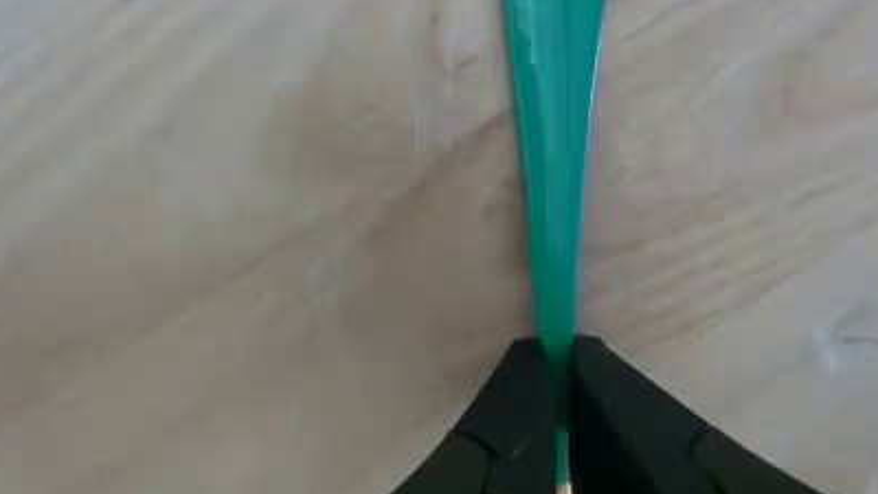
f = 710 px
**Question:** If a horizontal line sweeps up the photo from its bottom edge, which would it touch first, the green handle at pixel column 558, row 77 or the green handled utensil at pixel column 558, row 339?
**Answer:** the green handled utensil

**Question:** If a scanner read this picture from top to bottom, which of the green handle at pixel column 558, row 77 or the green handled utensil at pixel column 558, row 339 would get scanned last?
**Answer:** the green handled utensil

